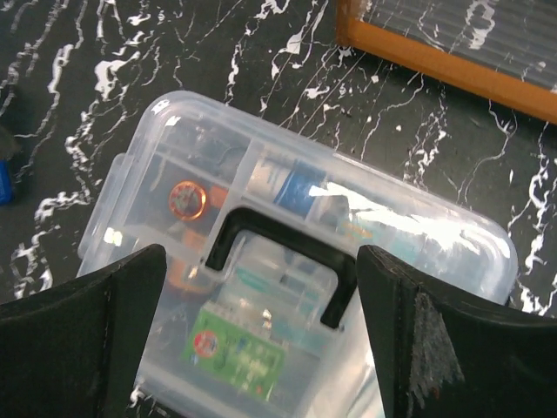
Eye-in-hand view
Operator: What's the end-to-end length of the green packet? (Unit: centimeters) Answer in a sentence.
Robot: Taking its longest dimension, the green packet measures about 5.5 cm.
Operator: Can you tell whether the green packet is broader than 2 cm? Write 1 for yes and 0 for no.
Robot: 1
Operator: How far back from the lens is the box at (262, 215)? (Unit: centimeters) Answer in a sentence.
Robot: The range from the camera to the box at (262, 215) is 18.2 cm.
